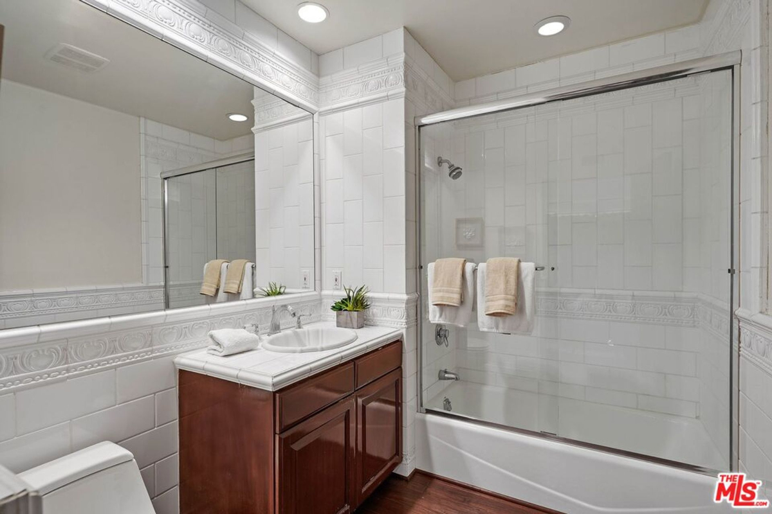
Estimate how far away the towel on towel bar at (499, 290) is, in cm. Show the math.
Edge pixels: (503, 257), (499, 316)
Actual span ≈ 29.1 cm
Span in pixels = √((503 - 499)² + (316 - 257)²) = 59 px
Focal length ≈ 380 px
Depth = focal length × actual span / span in pixels = 380 × 29.1 / 59 = 187.4 cm
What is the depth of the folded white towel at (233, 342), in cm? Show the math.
Edge pixels: (210, 340), (259, 340)
Actual span ≈ 20.5 cm
Span in pixels = 259 - 210 = 49 px
Depth = focal length × actual span / span in pixels = 380 × 20.5 / 49 = 159.0 cm
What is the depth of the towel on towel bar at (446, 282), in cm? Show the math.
Edge pixels: (450, 257), (445, 306)
Actual span ≈ 25.5 cm
Span in pixels = √((450 - 445)² + (306 - 257)²) = 49 px
Depth = focal length × actual span / span in pixels = 380 × 25.5 / 49 = 197.8 cm
